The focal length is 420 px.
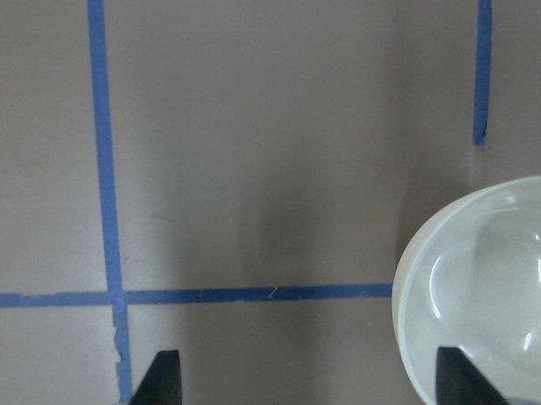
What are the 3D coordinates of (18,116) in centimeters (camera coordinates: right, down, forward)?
(-15.9, -5.4, 26.5)

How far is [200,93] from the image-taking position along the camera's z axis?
0.267m

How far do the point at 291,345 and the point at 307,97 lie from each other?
6.57 inches

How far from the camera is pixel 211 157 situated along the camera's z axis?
0.890 ft

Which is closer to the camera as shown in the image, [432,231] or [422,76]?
[432,231]

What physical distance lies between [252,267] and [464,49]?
0.197m

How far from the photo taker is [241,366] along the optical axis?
0.943ft

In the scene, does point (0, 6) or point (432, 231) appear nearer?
point (432, 231)

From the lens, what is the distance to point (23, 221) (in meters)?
0.272

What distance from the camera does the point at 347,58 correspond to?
0.267 meters

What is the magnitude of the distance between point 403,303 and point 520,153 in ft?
0.474

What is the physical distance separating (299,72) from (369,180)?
83 mm

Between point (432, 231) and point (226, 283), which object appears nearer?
point (432, 231)

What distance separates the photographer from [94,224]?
0.274m

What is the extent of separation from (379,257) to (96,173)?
19.4 centimetres

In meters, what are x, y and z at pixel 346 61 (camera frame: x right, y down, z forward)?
(0.049, -0.090, 0.267)

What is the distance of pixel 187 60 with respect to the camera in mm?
265

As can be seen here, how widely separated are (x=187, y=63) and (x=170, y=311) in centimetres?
16.3

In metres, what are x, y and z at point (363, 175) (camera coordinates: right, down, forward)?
(0.062, -0.018, 0.276)

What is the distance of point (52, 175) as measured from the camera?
0.885 feet

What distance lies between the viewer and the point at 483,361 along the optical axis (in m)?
0.292
